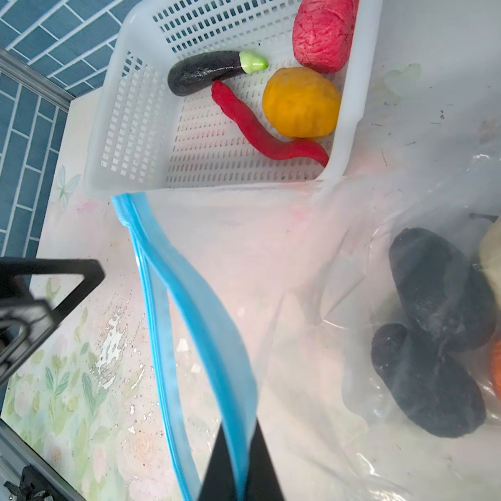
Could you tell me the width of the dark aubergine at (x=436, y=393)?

0.05 m.

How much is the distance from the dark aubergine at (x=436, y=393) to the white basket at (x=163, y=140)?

0.45 m.

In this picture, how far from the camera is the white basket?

0.45 m.

